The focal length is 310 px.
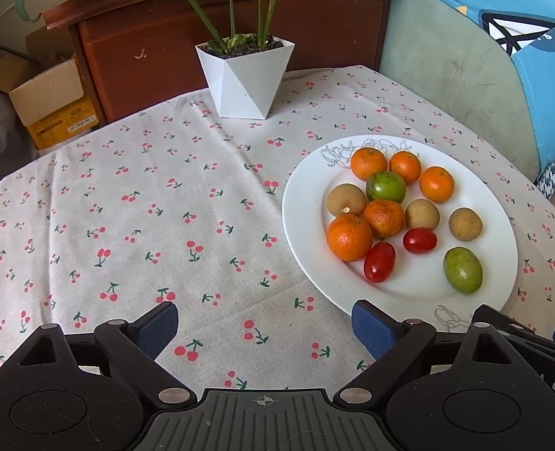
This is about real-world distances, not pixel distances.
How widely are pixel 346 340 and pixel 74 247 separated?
22.1 centimetres

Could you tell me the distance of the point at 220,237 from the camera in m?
0.229

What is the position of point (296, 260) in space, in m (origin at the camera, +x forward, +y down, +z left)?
(0.216, 0.024, -0.013)

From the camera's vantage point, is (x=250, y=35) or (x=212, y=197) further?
(x=250, y=35)

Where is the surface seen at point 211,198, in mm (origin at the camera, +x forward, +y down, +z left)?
(255, -23, 55)

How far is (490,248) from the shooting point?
21.0 centimetres

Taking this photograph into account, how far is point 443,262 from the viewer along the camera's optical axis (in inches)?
7.75

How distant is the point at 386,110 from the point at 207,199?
247mm

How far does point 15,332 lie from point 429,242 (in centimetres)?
31.8

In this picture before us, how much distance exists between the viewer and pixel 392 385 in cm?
6.4

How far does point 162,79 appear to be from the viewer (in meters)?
0.331

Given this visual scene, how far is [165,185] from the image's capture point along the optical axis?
0.265 metres

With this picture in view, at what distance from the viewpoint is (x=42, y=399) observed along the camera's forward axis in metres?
0.046

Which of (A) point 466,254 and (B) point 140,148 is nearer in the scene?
(A) point 466,254

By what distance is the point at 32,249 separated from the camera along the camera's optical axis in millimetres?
212

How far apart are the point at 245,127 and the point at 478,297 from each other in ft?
0.910

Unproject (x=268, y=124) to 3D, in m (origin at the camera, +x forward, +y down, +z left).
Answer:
(0.328, -0.111, 0.010)

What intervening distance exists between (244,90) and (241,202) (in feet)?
0.423

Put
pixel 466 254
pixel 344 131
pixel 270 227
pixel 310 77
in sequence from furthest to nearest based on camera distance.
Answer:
pixel 310 77, pixel 344 131, pixel 270 227, pixel 466 254

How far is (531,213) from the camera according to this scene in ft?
0.802

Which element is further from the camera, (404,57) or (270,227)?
(404,57)

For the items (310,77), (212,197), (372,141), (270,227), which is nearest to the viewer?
(270,227)

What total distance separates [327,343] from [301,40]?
387mm
